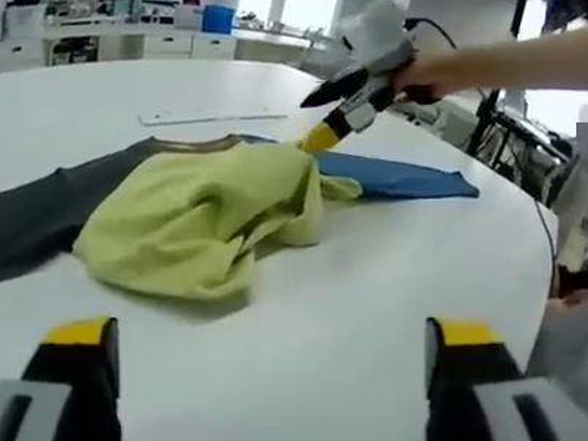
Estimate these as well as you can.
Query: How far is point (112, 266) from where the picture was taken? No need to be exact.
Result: 0.20m
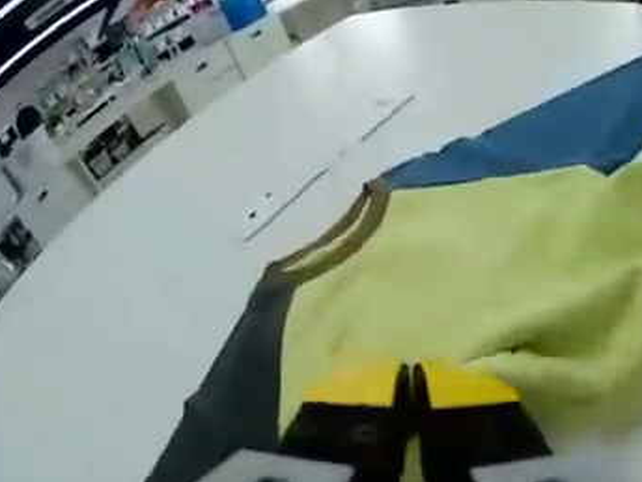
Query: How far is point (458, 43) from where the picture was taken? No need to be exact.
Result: 0.58m
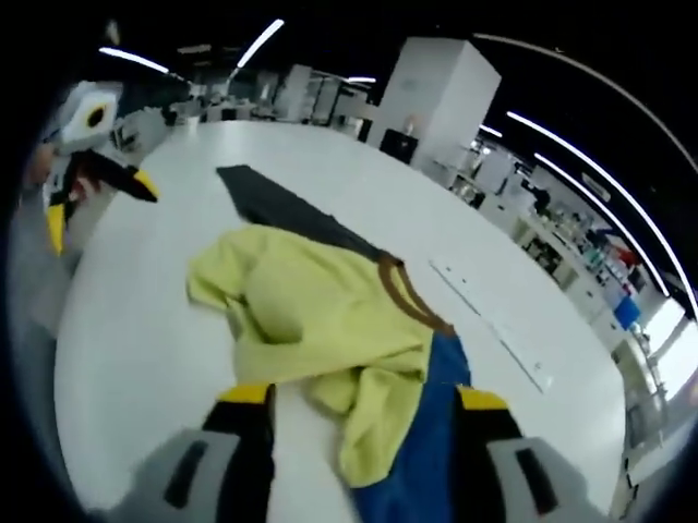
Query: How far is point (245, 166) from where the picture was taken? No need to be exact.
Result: 0.48m
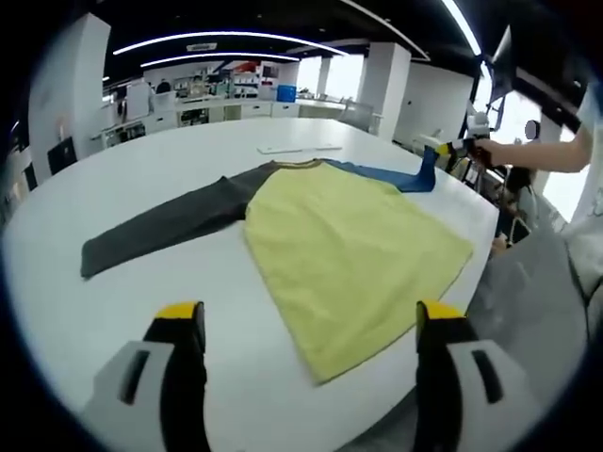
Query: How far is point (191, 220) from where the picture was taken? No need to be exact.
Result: 0.27m
